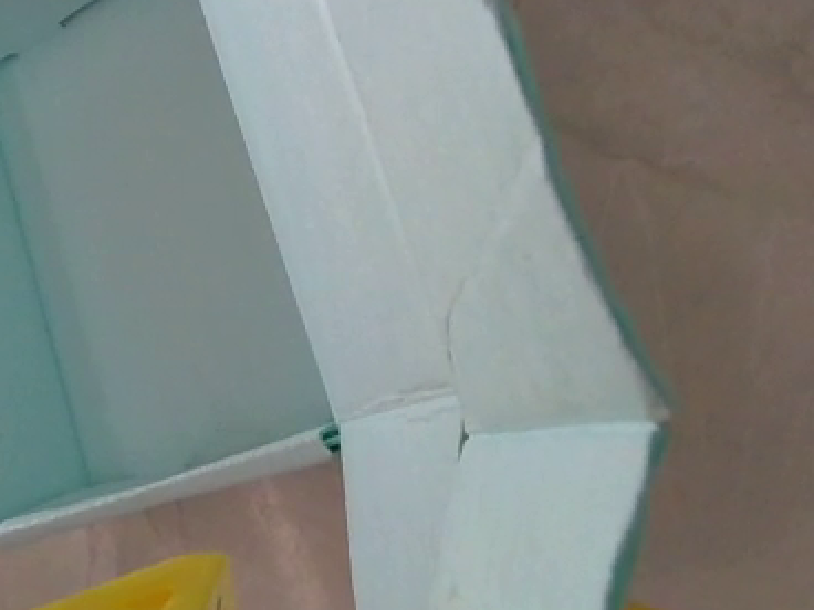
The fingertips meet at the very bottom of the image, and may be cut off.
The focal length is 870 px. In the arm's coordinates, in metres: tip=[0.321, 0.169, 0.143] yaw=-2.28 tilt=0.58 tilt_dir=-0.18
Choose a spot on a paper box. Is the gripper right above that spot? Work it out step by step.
Paper box: pixel (239, 200)
Where the gripper would land: (498, 429)
Offset right in the image ≈ -0.071 m
Offset up in the image ≈ 0.061 m
Image right, in the arm's axes = (cos(yaw), sin(yaw)) = (cos(-2.28), sin(-2.28)) = (-0.651, -0.759)
Image up, in the arm's axes = (-sin(yaw), cos(yaw)) = (0.759, -0.651)
Move = offset right × image right + offset up × image up = -0.071 × (-0.651, -0.759) + 0.061 × (0.759, -0.651) = (0.093, 0.014) m
Target = tip + move = (0.321, 0.169) + (0.093, 0.014) = (0.414, 0.183) m
Length of the move = √(0.093² + 0.014²) = 0.094 m
Lined up (within 0.02 m)? 0.094 ≥ 0.02, so no
